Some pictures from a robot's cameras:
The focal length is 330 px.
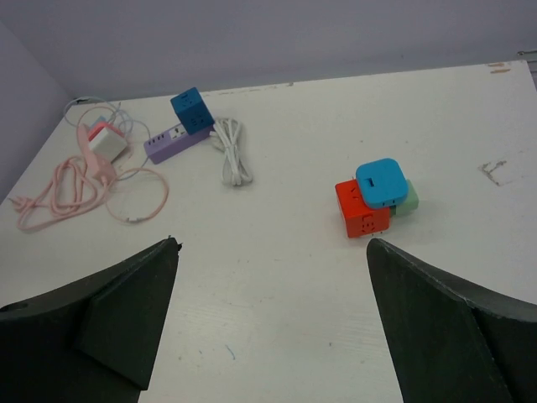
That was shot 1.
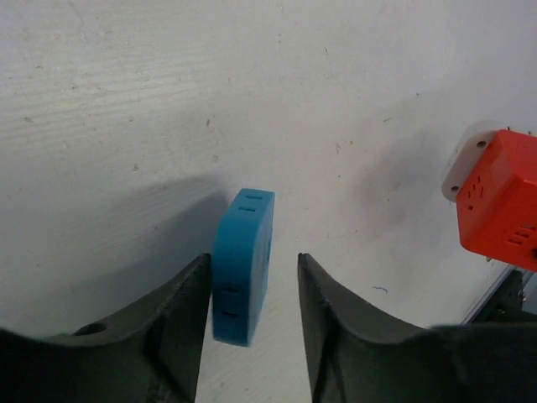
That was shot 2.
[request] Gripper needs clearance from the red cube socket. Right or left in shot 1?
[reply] left
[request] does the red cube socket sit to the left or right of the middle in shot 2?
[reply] right
